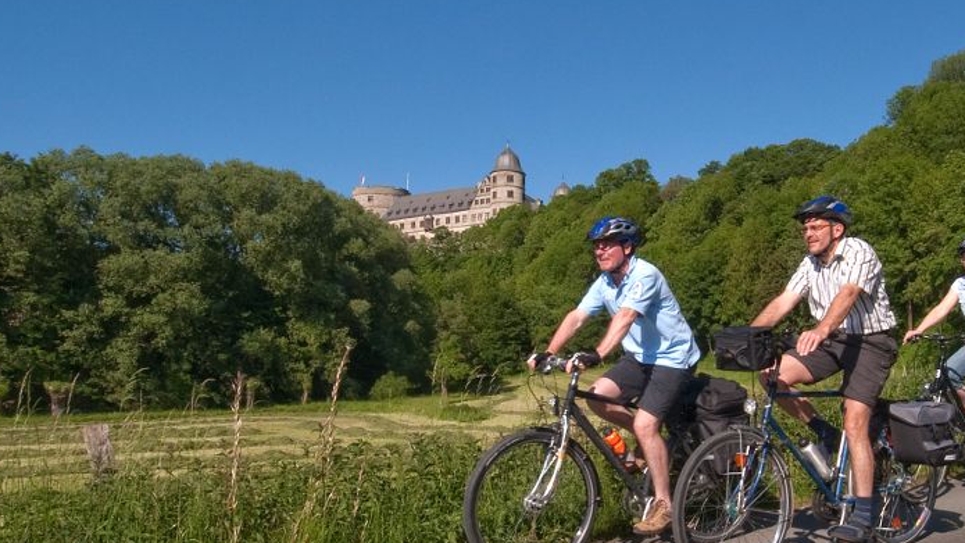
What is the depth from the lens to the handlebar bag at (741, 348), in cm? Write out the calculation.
Edges: (713, 352), (780, 352)
Actual span parallel to the image plane: about 38.4 cm
Span in pixels = 780 - 713 = 67 px
Focal length: about 920 px
Distance from the camera = focal length * actual span / span in pixels = 920 * 38.4 / 67 = 527.3 cm
